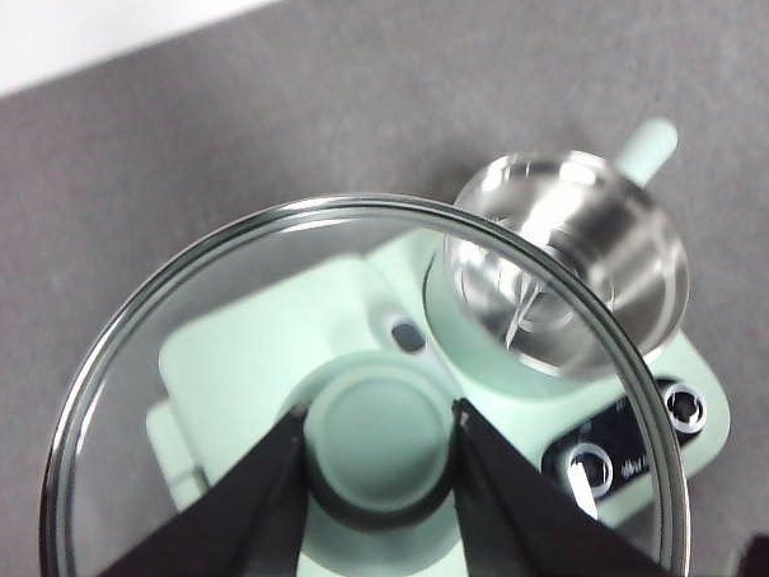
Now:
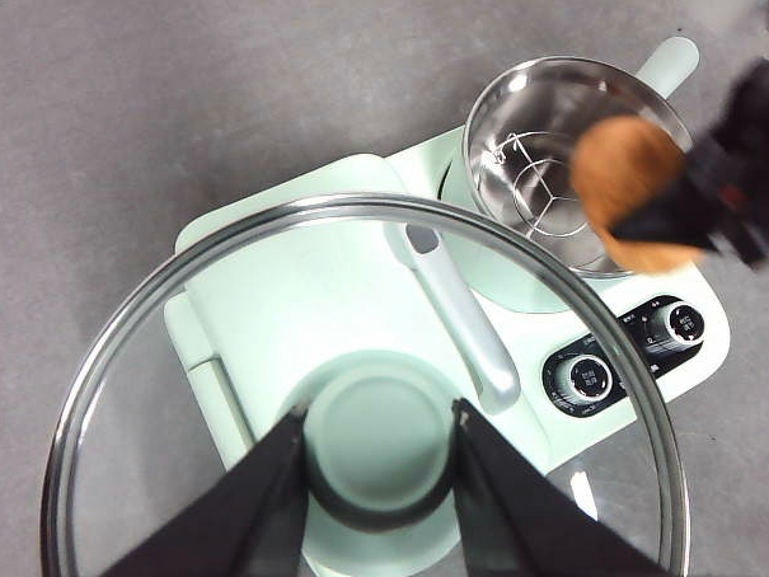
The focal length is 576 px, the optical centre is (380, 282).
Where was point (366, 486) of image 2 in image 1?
moved
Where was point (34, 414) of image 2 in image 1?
[14, 533]
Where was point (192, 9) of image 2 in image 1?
[174, 103]
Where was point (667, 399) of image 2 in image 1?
hidden
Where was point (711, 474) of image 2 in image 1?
[722, 560]
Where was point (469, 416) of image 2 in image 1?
on the gripper
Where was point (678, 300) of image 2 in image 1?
[673, 383]
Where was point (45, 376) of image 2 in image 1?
[24, 491]
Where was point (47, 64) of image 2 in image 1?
[29, 164]
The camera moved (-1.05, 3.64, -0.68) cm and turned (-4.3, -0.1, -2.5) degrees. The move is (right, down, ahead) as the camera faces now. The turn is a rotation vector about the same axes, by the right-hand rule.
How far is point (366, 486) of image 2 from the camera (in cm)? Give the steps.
In image 1: it moved, so can't triangulate
Depth: about 10.0 cm
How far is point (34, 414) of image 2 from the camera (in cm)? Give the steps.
In image 1: (14, 533)
Lens distortion: small
Without the rotation = (14, 533) rotated by (4.3, 0.1, 2.5) degrees = (16, 467)
Disparity in y = 467 - 414 = 53 px
Pixels from centre = 467 - 282 = 185 px
Depth = (focal length * move down - pixels from centre * move ahead) / disparity = (576 * 3.64 - 185 * (-0.68)) / 53 = (2096.64 - (-125.8)) / 53 = 2222.44 / 53 = 41.9 cm
